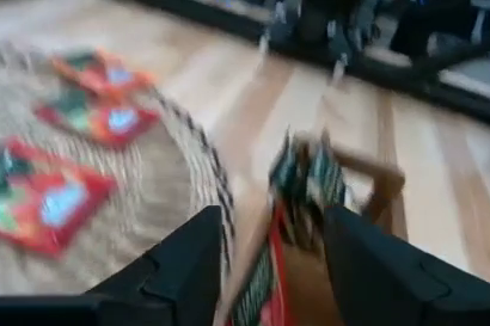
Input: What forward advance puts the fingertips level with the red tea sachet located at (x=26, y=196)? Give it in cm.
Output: 9.7 centimetres
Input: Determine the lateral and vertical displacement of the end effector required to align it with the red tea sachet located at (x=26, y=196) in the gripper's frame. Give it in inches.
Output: left by 5.1 inches / down by 1.5 inches
